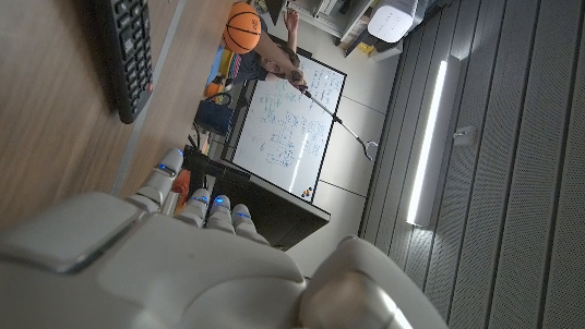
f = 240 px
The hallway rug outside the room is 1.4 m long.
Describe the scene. A pale robot hand with small blue lights on its fingers is seen in a room, and the view is turned sideways. A black object with buttons lies on a wooden surface, with a basketball and a person beyond it. Behind them is a whiteboard covered in writing, and a long light shines on the dark panelled ceiling.
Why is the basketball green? It's orange, not green.
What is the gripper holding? The robot hand doesn't appear to be holding anything.
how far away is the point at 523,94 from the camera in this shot about 1.55 metres
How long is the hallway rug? The hallway rug is 1.4 m long.
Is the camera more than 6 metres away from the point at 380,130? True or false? false
